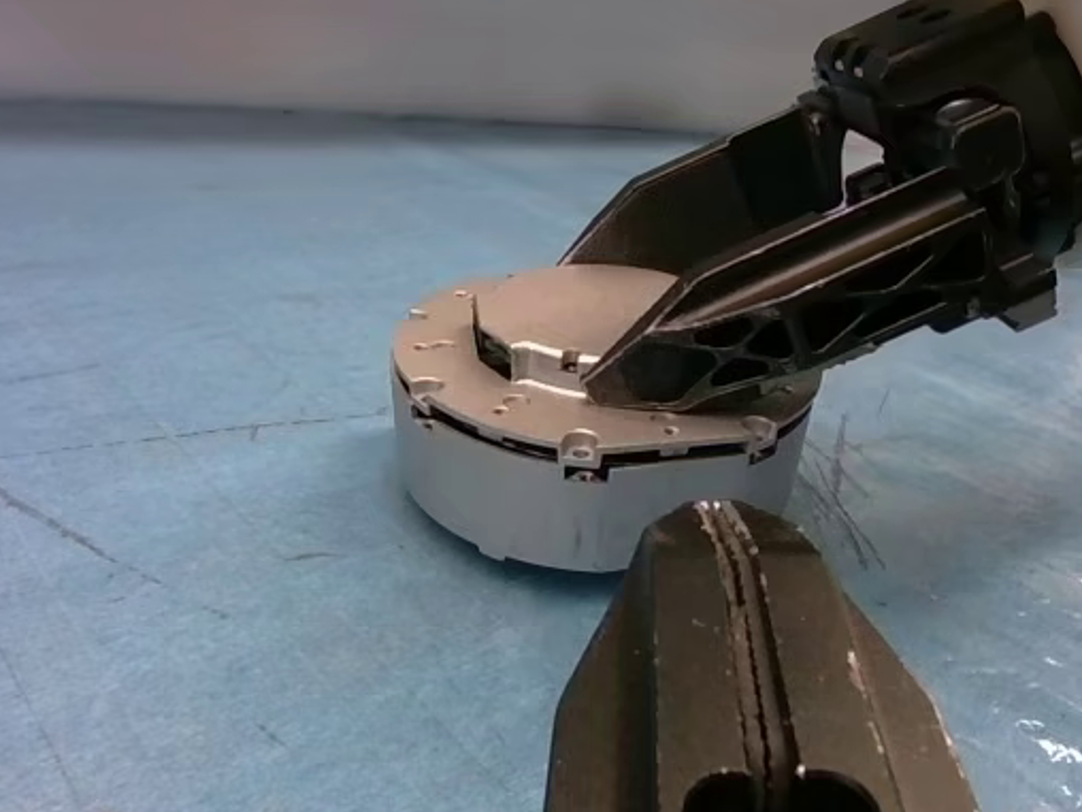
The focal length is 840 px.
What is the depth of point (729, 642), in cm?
7.0
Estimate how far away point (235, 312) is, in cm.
27.2
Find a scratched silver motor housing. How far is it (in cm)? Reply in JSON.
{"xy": [548, 478], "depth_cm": 15.6}
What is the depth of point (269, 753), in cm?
12.6
